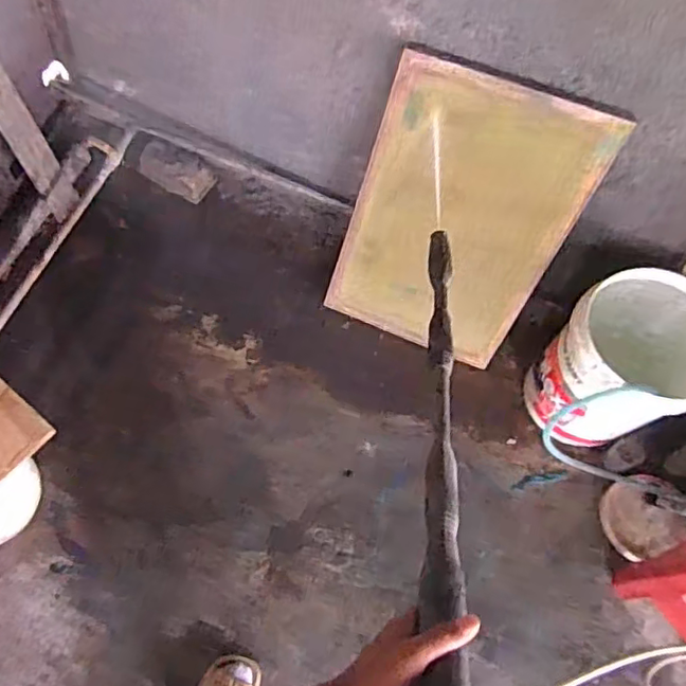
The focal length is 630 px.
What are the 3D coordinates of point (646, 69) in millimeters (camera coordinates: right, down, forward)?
(518, -472, 1243)

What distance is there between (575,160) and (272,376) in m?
0.79

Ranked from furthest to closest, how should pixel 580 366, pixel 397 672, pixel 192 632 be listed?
pixel 580 366 → pixel 192 632 → pixel 397 672

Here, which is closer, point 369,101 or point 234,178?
point 369,101

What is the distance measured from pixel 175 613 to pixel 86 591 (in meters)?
0.20

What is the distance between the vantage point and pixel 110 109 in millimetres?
1781

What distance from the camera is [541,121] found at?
1328 millimetres

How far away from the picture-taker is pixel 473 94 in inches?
52.40

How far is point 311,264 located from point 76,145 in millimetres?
785

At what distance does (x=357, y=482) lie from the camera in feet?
4.90

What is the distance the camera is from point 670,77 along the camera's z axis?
1240 millimetres

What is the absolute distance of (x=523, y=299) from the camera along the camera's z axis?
61.14 inches

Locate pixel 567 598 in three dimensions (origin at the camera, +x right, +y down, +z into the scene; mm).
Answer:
(497, 590, 1471)

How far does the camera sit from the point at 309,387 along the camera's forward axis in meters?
1.49

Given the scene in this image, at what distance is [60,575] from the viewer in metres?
1.28

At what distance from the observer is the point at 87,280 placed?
1.81 meters

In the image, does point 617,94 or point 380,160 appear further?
point 380,160

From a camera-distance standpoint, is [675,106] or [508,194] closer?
[675,106]

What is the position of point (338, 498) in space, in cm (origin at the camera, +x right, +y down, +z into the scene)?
(-2.1, 37.3, 147.1)

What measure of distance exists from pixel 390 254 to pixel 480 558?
73.8 cm

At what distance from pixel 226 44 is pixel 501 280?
0.86 meters

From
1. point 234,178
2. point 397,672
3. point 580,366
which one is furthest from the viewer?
point 234,178

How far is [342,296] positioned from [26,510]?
93.6cm
